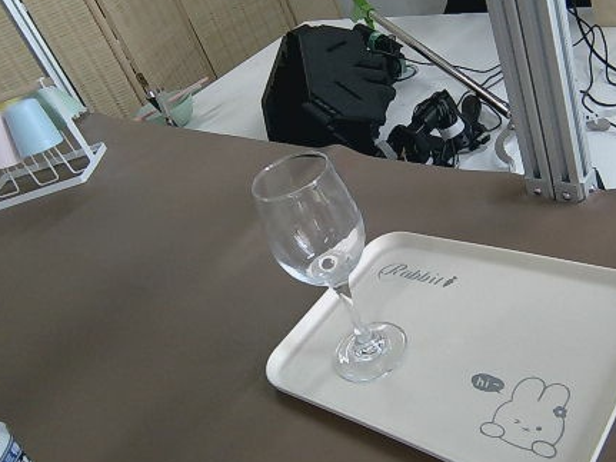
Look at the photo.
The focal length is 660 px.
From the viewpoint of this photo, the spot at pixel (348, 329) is 639 millimeters away.
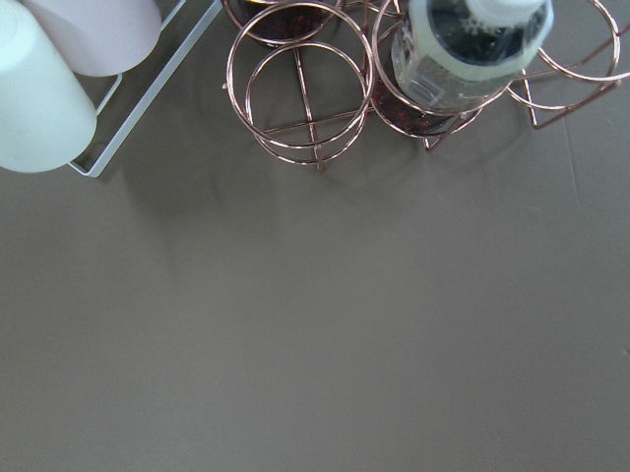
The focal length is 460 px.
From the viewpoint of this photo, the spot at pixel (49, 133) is 267 millimeters away.
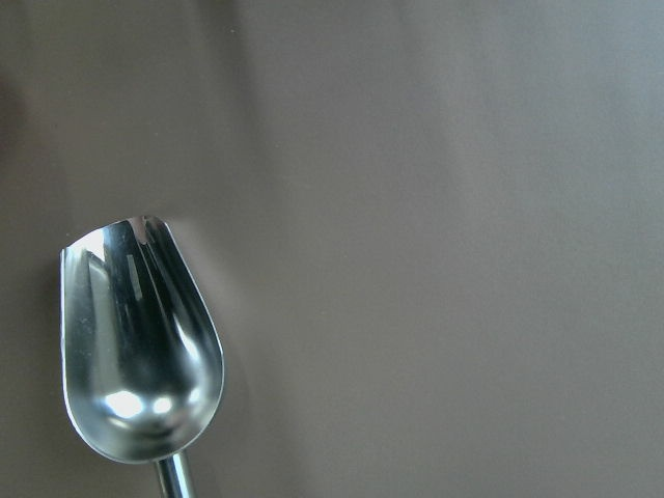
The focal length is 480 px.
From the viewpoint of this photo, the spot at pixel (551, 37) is 314 millimeters away.
